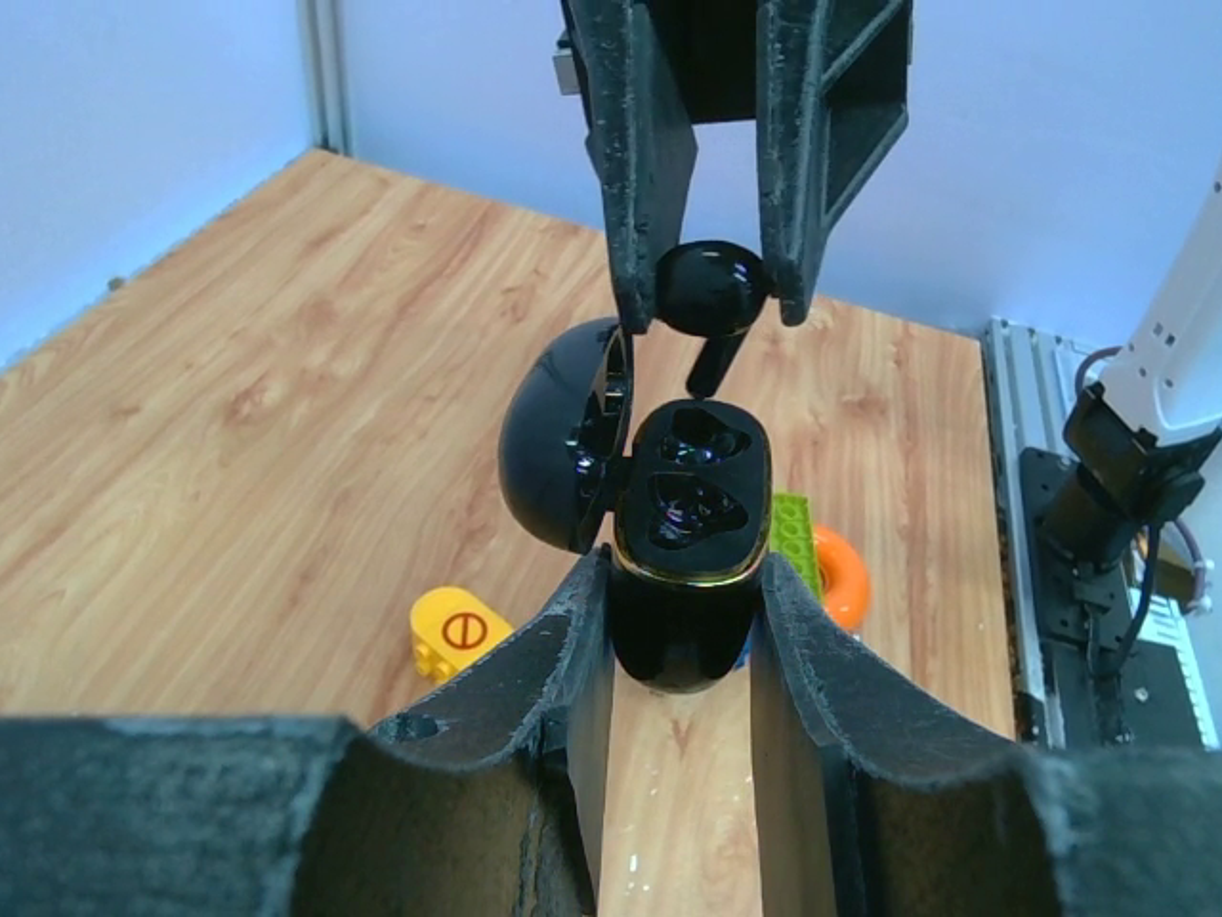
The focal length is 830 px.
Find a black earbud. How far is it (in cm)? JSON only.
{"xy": [711, 272], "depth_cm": 12.9}
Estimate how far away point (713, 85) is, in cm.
18.1
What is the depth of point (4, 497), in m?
0.486
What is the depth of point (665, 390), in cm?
68.0
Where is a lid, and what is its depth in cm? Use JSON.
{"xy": [564, 430], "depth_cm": 11.1}
